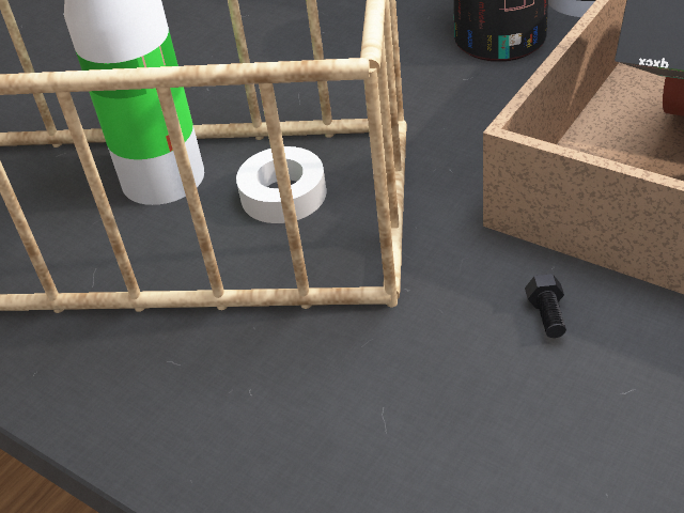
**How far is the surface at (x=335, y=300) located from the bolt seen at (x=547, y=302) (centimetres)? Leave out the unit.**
12.5

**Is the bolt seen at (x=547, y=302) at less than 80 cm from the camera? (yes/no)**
yes

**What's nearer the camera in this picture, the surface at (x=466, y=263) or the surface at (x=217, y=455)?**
surface at (x=217, y=455)

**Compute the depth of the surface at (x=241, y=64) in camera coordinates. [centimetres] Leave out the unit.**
47.1

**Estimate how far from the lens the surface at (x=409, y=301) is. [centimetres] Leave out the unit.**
58.0

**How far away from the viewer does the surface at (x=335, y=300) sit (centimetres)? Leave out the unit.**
57.6

